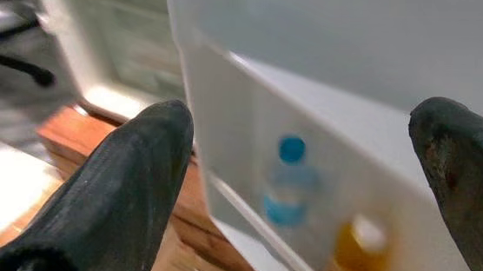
**Question:** With respect to the picture, does the blue cap at 292,146 head down or up to reach the orange juice bottle at 358,266?
**Answer:** down

**Question:** Quick check: is the blue cap at 292,146 narrow enough for fingers that open to 0.048 m? True or false?
**Answer:** true

**Question:** To get the orange juice bottle at 358,266 to the horizontal middle of the wrist-camera image, which way does it need to be moved sideways?
**Answer:** left

